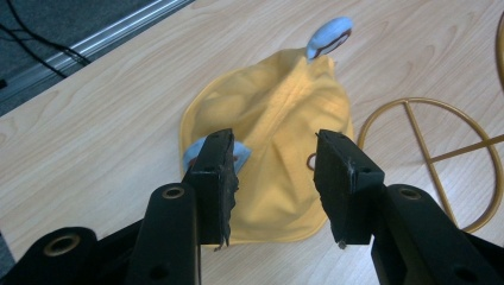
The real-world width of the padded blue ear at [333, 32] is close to 0.6 in.
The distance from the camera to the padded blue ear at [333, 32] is 6.6 in.
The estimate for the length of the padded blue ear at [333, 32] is 1.3 in.
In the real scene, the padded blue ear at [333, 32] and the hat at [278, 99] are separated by 2.3 in, point to point.
